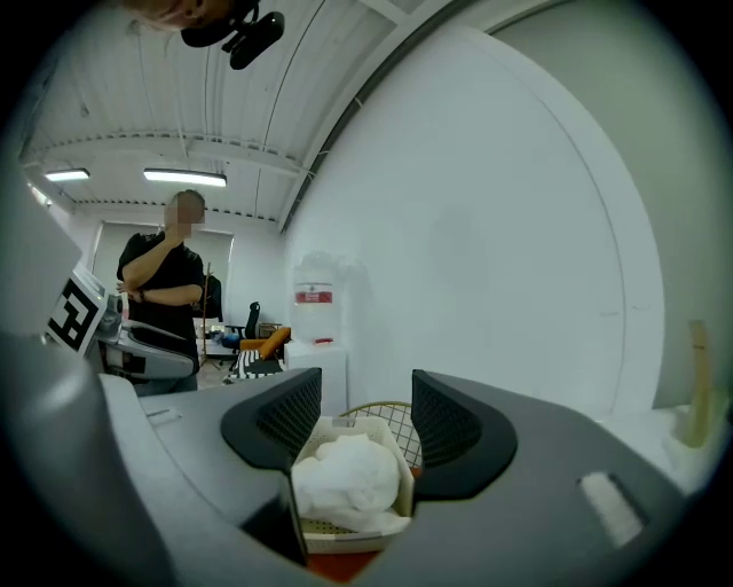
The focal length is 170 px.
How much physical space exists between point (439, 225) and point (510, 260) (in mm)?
234

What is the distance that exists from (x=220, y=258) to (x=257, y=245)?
77.9 centimetres

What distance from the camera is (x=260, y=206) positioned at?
274.8cm

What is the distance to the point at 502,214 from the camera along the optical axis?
1.106 feet

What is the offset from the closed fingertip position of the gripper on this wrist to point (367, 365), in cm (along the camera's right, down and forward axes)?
(0.4, 27.7, 61.0)

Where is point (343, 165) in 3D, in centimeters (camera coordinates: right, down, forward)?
(-19.1, -95.7, 117.3)

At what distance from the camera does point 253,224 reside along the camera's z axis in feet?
10.134

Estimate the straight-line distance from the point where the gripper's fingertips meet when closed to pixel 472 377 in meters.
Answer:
0.412

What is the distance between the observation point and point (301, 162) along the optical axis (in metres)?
1.829

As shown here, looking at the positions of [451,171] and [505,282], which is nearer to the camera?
[505,282]

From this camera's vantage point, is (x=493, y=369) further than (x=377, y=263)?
No

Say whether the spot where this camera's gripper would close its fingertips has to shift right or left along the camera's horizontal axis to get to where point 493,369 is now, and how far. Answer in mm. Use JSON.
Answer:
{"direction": "right", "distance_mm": 299}

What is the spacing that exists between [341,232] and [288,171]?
59.91 inches

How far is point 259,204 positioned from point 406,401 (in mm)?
3574

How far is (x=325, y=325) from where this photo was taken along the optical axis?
0.838 metres

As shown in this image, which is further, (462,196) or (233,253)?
(233,253)

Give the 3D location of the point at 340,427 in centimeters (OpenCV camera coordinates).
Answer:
(-8.2, 42.0, 44.4)

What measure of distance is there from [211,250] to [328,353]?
3614 mm

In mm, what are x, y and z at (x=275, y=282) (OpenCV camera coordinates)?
(-1826, -129, 3197)

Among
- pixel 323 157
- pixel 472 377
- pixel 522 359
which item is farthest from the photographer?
pixel 323 157

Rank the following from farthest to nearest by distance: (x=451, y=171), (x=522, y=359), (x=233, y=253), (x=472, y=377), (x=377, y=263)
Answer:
(x=233, y=253), (x=377, y=263), (x=451, y=171), (x=472, y=377), (x=522, y=359)

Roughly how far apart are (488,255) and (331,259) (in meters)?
0.703

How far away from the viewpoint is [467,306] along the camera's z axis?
0.403m

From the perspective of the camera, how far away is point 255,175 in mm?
1964

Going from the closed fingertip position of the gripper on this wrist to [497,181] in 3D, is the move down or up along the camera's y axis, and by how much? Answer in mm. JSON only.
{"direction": "up", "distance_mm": 327}

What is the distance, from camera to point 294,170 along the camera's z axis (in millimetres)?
1797

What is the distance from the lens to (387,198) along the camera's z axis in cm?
69.7
